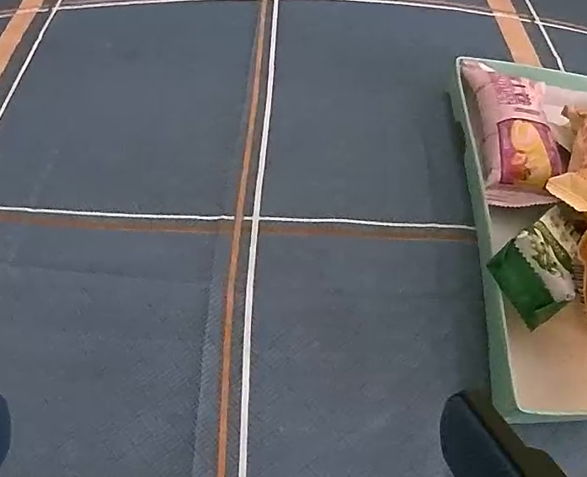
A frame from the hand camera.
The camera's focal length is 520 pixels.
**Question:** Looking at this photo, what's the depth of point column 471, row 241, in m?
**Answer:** 0.284 meters

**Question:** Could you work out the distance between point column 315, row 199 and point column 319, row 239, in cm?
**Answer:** 2.7 centimeters

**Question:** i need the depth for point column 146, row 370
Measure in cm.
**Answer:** 24.1 centimeters

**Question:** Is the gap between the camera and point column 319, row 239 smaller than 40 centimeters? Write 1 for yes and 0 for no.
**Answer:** 1

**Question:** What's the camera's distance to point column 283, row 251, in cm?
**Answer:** 27.8 centimeters

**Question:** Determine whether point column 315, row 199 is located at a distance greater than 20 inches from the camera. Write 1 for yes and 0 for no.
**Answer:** 0

